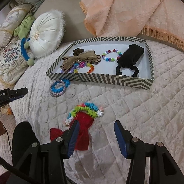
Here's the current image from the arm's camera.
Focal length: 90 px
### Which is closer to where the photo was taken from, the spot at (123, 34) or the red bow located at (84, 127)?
The red bow located at (84, 127).

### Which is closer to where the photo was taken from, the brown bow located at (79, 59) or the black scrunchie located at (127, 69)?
The black scrunchie.

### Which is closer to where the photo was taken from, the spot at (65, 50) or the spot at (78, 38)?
The spot at (65, 50).

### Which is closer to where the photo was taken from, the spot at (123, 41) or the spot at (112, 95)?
The spot at (112, 95).

